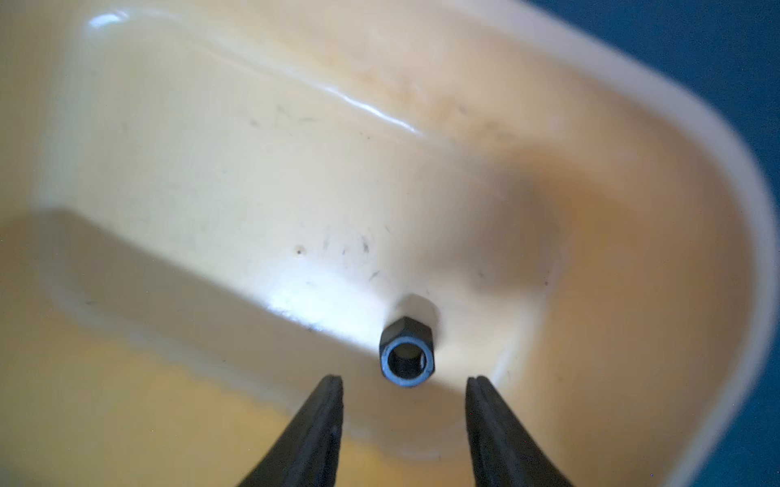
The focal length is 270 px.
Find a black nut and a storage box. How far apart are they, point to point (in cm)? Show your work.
Black nut: pixel (408, 354), depth ≈ 12.9 cm
Storage box: pixel (254, 169), depth ≈ 12.2 cm
Gap in the image plane ≈ 10.6 cm
Depth gap = 12.9 - 12.2 = 0.7 cm
Distance = sqrt(gap in the image plane^2 + depth gap^2) = sqrt(10.6^2 + 0.7^2) = 10.6 cm
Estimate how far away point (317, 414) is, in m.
0.073
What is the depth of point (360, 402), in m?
0.135
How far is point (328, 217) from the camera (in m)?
0.124
